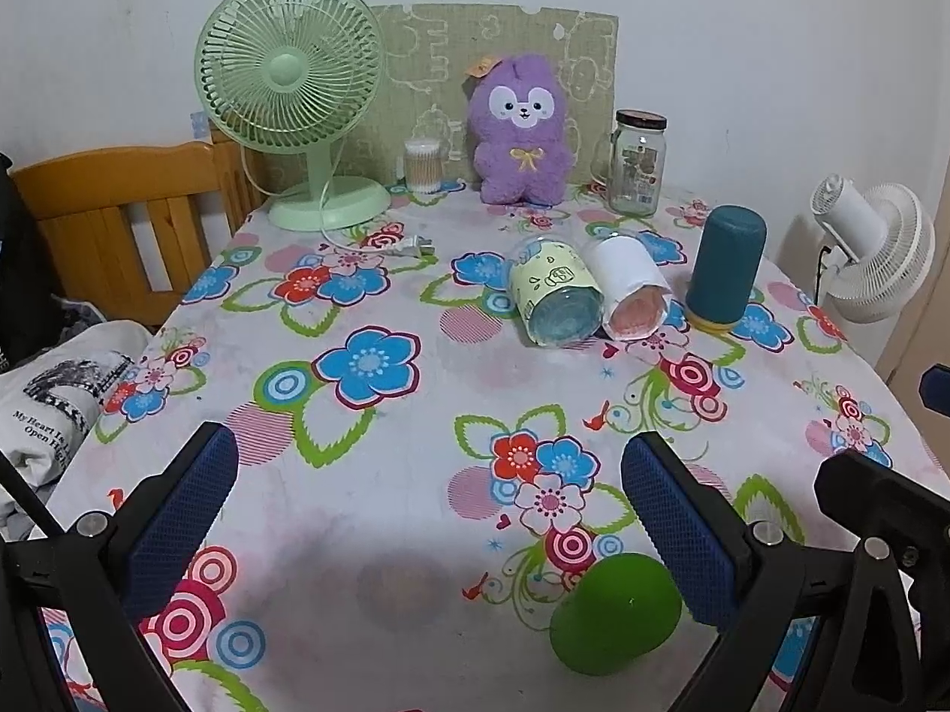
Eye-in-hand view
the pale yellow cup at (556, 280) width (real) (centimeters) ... 7
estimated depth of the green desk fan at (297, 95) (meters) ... 0.45
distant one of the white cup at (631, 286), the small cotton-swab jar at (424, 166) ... small cotton-swab jar
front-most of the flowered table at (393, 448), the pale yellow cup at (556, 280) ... flowered table
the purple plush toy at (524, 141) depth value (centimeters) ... 59
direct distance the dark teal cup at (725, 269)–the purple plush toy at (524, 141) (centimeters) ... 33
